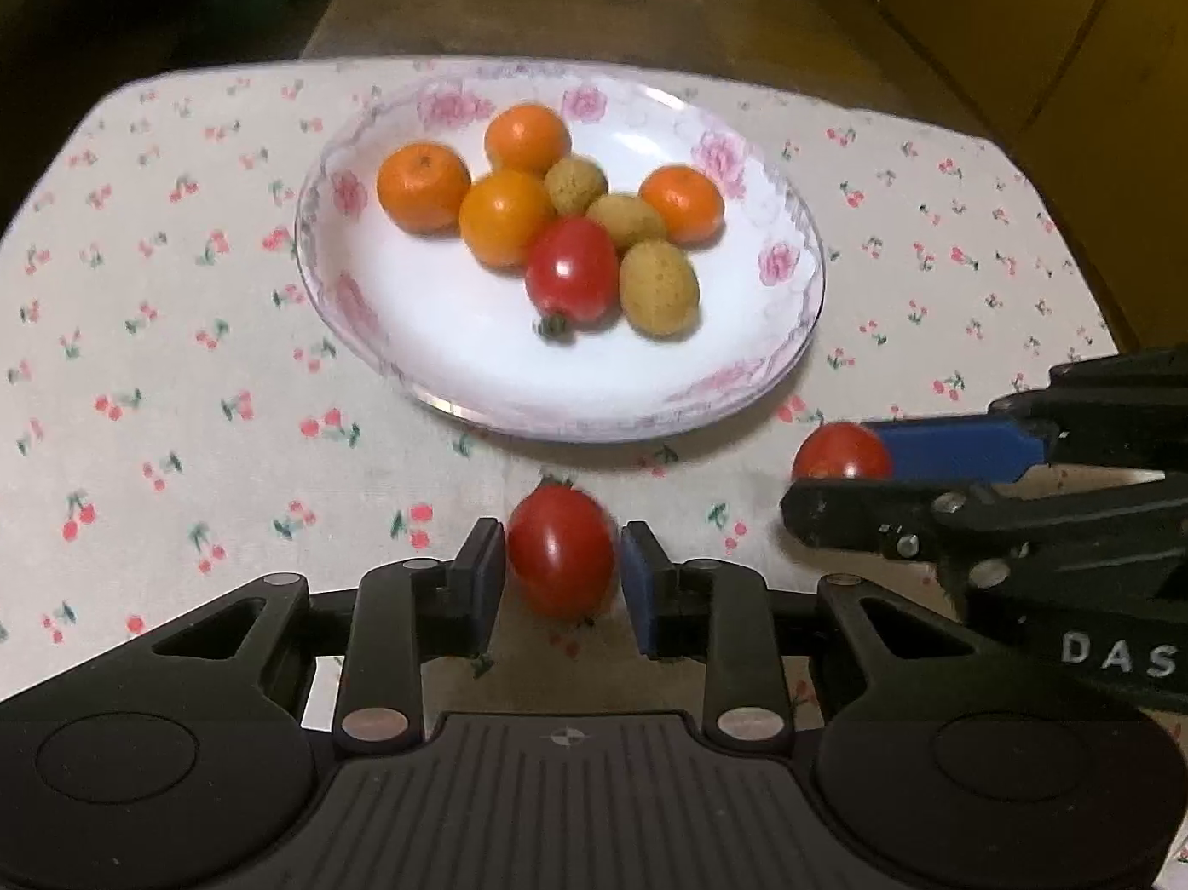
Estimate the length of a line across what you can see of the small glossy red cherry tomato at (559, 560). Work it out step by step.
Actual size ~ 3.5 cm
Opposite edges: (558, 622), (562, 482)
Apparent size = sqrt((562 - 558)**2 + (622 - 482)**2) = 140 px
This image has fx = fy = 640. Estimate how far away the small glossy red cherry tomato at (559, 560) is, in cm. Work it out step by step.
Depth = focal length * actual size / apparent size = 640 * 3.5 / 140 = 16.0 cm
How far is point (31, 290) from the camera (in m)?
0.198
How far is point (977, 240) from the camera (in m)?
0.293
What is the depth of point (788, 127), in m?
0.307
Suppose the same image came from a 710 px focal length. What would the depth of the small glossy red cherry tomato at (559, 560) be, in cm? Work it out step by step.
Depth = focal length * actual size / apparent size = 710 * 3.5 / 140 = 17.8 cm
